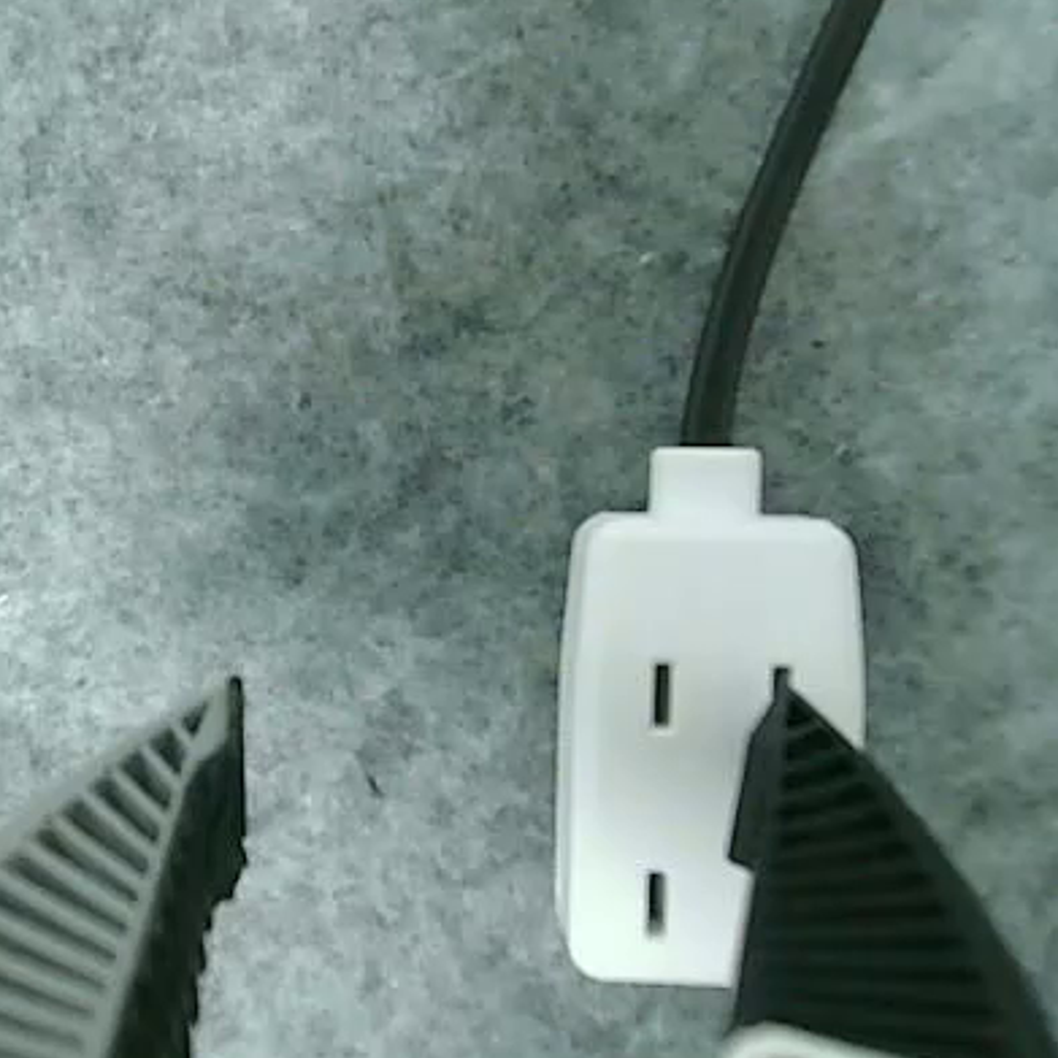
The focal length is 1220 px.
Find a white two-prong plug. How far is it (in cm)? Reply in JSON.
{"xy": [704, 593], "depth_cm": 12.4}
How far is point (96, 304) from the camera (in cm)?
14.8
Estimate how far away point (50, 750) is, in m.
0.153
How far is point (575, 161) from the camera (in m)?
0.139
